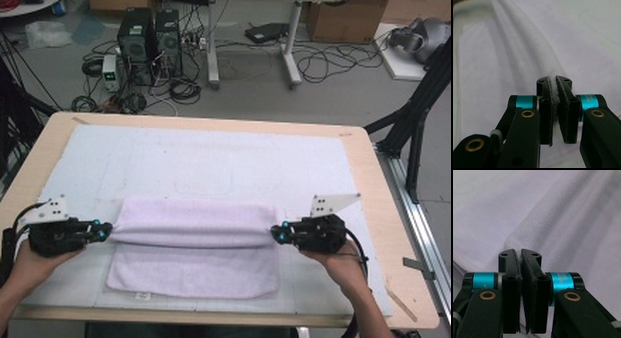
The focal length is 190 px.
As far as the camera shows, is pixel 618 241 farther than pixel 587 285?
Yes

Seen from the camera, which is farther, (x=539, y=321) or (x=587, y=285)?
(x=587, y=285)

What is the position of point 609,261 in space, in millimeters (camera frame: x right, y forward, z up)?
(79, 231, -8)

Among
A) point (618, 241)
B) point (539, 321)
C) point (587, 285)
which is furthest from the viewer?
point (618, 241)

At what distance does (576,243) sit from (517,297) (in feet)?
0.550

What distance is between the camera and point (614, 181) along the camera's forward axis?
0.381 metres

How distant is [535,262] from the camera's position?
0.319 ft

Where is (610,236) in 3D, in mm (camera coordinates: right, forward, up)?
(92, 264, 23)

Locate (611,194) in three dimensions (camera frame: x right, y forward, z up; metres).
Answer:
(0.120, 0.342, 0.097)

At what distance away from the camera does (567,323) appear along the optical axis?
6.6 centimetres

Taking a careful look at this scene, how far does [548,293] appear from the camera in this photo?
0.082 m

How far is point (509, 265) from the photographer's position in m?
0.093

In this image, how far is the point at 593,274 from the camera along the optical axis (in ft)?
0.695

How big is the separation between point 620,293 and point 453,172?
0.934 ft

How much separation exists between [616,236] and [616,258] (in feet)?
0.134

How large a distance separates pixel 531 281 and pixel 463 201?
0.201m

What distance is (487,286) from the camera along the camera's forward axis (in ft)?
0.265

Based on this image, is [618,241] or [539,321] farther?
[618,241]

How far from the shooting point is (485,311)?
61mm

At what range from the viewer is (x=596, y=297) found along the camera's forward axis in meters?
0.193

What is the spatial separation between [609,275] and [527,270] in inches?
5.87

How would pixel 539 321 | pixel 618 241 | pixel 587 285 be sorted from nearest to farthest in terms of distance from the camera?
pixel 539 321
pixel 587 285
pixel 618 241

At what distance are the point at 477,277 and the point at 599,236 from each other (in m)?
0.205
